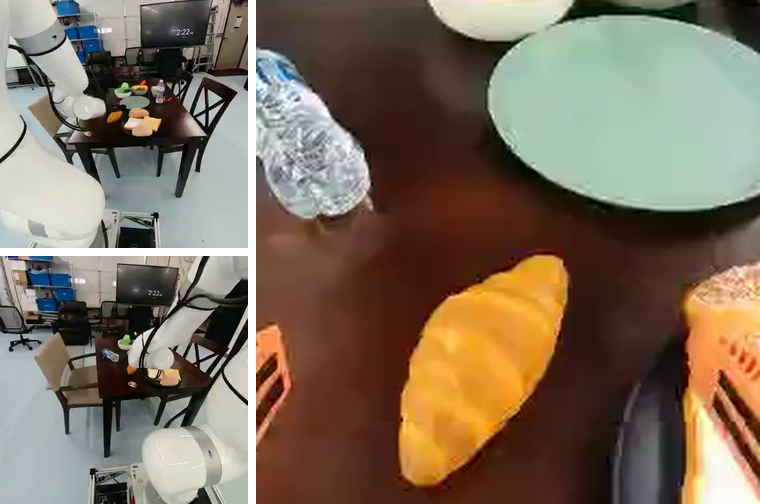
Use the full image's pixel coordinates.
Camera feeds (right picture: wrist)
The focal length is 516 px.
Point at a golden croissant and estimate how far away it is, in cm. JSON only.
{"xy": [481, 373], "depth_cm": 24.4}
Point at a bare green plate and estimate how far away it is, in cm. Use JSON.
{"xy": [650, 113], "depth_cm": 42.4}
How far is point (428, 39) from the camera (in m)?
0.51
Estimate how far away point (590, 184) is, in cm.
36.2
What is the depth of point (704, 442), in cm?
23.9
